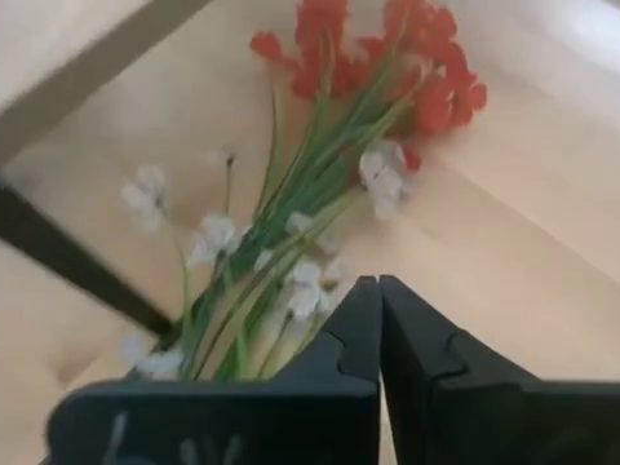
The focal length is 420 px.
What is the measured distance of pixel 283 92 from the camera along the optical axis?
292 mm

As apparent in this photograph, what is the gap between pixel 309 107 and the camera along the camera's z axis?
0.285 meters

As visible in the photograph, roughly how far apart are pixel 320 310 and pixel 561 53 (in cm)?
26.4

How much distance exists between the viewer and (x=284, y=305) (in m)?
0.230

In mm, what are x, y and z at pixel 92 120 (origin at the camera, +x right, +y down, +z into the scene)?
(-146, -75, 287)

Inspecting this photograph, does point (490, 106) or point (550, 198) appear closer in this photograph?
point (550, 198)

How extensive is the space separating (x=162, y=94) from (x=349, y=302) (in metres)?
0.258

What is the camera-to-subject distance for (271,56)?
297mm

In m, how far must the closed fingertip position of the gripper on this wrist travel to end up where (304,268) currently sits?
0.131

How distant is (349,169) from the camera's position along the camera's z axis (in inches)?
9.64

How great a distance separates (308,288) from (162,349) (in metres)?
0.082

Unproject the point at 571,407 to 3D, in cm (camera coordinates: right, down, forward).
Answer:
(2.1, 1.4, 3.3)

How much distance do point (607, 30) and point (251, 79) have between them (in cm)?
27.7

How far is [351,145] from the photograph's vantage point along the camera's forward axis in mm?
246

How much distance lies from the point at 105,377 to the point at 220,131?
6.34 inches

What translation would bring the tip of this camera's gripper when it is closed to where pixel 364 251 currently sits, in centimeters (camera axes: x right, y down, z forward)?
(1.5, -0.7, 13.2)

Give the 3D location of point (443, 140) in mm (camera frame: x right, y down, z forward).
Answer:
(88, -61, 269)

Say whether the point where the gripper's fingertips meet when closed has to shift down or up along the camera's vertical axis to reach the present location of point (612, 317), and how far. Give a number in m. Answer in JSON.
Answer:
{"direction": "down", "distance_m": 0.028}

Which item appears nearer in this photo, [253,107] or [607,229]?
[607,229]

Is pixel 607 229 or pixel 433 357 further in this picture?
pixel 607 229

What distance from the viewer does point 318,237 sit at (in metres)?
0.245

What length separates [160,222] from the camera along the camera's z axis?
0.253 m

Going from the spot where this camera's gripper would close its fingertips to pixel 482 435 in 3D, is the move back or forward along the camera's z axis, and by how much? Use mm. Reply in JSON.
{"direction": "back", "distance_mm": 63}

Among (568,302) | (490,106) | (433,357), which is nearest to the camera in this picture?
(433,357)

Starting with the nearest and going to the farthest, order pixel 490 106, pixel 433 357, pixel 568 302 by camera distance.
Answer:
pixel 433 357 → pixel 568 302 → pixel 490 106

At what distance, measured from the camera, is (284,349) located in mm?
220

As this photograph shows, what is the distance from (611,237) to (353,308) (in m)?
0.225
